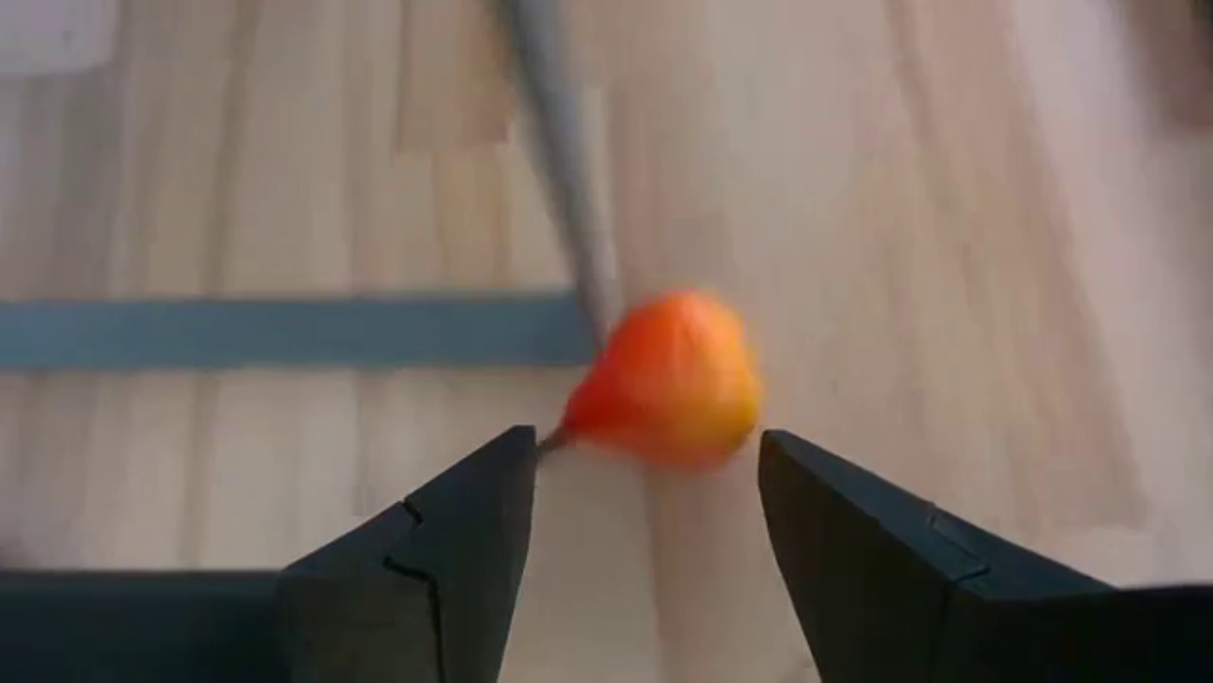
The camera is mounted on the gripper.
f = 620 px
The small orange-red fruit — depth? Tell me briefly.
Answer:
The depth is 0.113 m.
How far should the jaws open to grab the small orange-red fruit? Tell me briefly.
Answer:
Around 0.034 m, I'd say.
